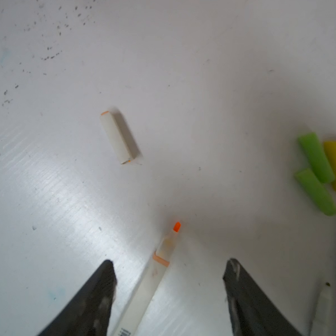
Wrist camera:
From the camera, how far is the pale grey cap @ [119, 138] in m? -> 0.145
Could you estimate how far the thick pale grey marker @ [150, 288] is from the camera in m? -> 0.150
Less than 0.2 meters between the lens and the spot at [193, 98]? -> yep
Any idea how far the spot at [304, 151] is from the pale grey cap @ [119, 138] in m? -> 0.153
Depth estimate for the spot at [304, 151], please. Report lengths in m. -> 0.157
does the spot at [176, 225] sit further than 0.27 meters away from the lens -> nope
What's the length of the vector from the thick pale grey marker @ [150, 288] to the spot at [193, 98] in m? -> 0.145
distance the spot at [51, 190] and the spot at [175, 118]
Report lengths in m. -> 0.109
